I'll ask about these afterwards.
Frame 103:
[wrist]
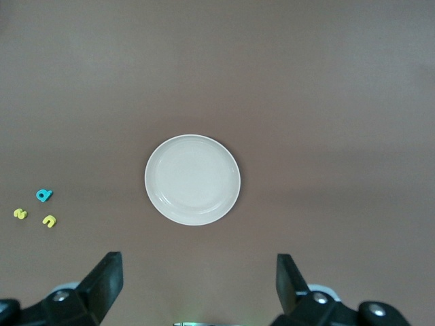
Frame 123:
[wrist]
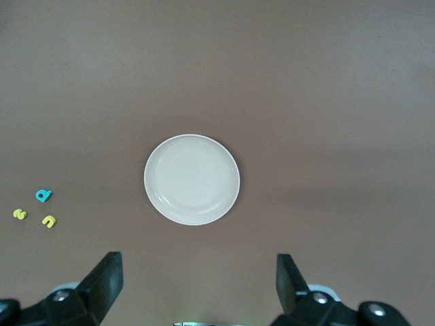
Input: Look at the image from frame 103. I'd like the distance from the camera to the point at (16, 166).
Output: The photo places the point at (16, 166) at a depth of 0.580 m.
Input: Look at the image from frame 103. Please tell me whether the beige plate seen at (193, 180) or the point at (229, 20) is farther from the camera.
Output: Of the beige plate seen at (193, 180) and the point at (229, 20), the camera is farther from the beige plate seen at (193, 180).
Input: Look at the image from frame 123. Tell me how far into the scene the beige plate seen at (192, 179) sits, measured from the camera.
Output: The z-distance from the camera to the beige plate seen at (192, 179) is 0.564 m.
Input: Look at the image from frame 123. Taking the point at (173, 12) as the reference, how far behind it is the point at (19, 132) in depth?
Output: The point at (19, 132) is more remote from the camera than the point at (173, 12) by 0.074 m.
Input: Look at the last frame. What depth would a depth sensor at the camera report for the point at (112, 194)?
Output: Measured from the camera, the point at (112, 194) is 0.587 m away.
